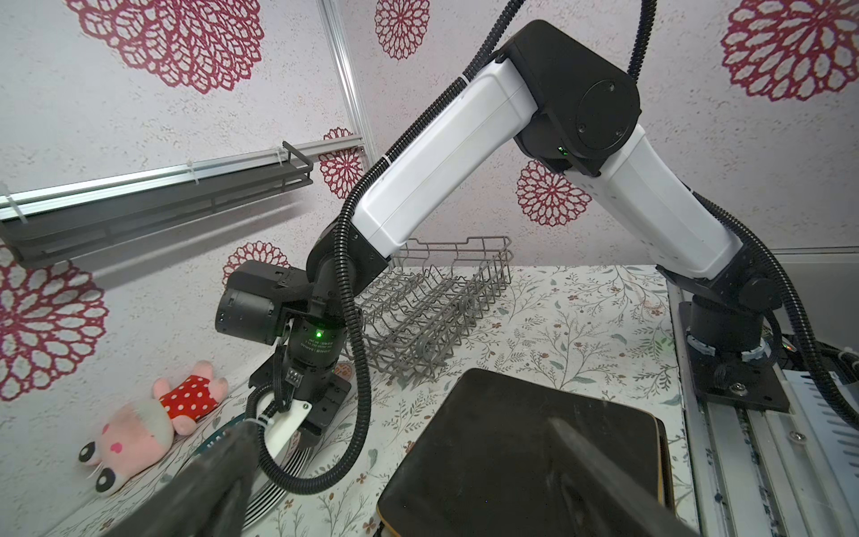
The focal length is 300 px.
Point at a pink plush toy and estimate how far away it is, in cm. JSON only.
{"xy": [132, 444], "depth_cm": 47.0}
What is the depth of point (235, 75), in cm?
68.0
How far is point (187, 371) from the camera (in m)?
0.612
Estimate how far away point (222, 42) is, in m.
0.658
